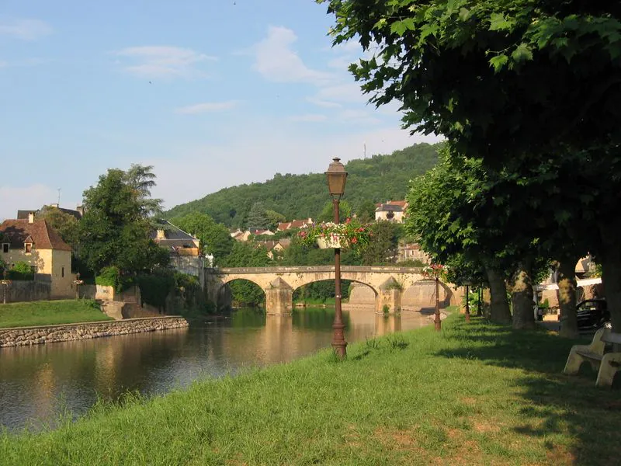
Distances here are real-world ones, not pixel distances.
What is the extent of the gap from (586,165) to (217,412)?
7037 mm

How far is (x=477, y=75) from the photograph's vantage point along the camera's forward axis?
6.45 meters

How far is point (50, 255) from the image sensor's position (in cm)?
5012

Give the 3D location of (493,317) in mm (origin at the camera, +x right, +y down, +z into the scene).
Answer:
(7601, 3502, 28766)

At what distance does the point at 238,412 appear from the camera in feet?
28.3

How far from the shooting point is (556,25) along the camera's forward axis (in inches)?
211

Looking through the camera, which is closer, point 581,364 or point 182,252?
point 581,364

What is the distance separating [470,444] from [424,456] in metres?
0.64

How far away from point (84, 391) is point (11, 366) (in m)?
8.12

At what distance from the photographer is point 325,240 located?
1523 cm

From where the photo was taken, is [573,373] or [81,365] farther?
[81,365]

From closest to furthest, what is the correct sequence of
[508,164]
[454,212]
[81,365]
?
[508,164] < [454,212] < [81,365]

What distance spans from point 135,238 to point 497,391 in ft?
150

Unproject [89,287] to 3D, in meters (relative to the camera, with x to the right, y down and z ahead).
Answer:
(-17.06, 4.23, 53.44)

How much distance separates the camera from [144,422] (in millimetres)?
8617

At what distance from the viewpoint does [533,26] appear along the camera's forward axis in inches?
223

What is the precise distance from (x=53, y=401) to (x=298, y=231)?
1154 cm

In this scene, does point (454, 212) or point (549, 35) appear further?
point (454, 212)

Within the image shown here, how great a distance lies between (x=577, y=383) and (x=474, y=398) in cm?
234

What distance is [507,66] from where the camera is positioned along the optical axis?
20.5ft

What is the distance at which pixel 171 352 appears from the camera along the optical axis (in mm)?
36312

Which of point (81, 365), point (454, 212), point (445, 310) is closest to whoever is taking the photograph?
point (454, 212)

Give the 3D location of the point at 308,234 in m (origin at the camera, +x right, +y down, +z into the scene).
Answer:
(-0.04, 0.04, 15.32)
